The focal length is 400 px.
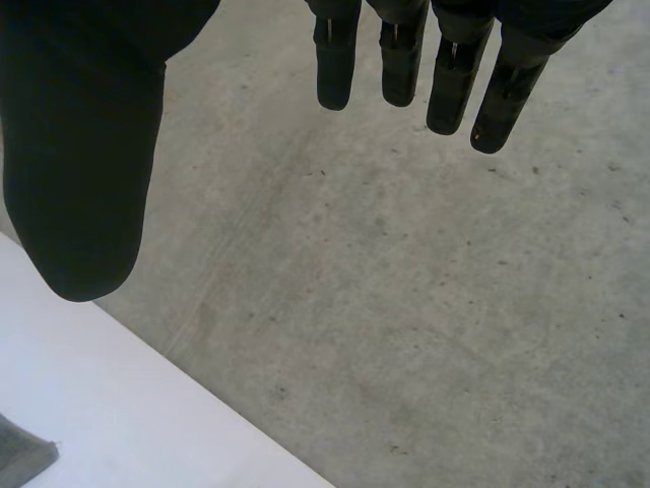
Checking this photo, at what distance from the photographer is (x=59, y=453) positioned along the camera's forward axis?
41.0 cm

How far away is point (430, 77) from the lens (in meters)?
0.66

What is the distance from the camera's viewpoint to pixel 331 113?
2.257 feet

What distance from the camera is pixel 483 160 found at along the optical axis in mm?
633

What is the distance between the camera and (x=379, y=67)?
67.7 centimetres
